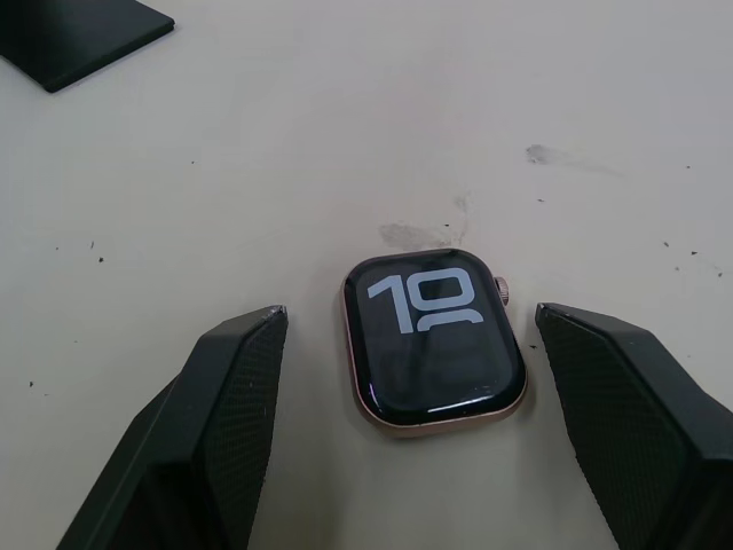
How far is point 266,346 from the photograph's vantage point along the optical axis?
88mm

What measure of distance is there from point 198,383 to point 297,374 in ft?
0.114

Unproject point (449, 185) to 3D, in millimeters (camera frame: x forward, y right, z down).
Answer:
(135, 25, -26)

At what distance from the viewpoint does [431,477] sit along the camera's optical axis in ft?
0.288

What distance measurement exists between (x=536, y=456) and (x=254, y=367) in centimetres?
5.8

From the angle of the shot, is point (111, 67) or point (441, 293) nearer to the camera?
point (441, 293)

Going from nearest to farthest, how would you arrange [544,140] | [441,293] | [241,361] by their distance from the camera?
[241,361], [441,293], [544,140]

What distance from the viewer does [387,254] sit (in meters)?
0.118

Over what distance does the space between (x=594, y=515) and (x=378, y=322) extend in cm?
5.5

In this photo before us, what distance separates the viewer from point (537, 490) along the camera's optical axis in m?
0.086

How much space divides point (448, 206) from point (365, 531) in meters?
0.085

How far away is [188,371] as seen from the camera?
0.224 ft

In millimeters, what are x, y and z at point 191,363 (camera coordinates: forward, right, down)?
(70, -27, 14)

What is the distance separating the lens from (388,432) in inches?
3.54

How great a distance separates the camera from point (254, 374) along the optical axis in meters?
0.079

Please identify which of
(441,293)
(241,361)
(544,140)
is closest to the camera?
(241,361)

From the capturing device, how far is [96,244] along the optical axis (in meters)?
0.122

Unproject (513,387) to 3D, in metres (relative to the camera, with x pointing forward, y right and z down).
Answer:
(0.090, 0.030, 0.023)

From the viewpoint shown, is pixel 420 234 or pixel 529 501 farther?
pixel 420 234

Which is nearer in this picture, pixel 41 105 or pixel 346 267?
pixel 346 267

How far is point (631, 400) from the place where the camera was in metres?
0.066

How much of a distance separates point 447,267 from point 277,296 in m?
0.041

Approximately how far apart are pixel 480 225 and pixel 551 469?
0.064 m
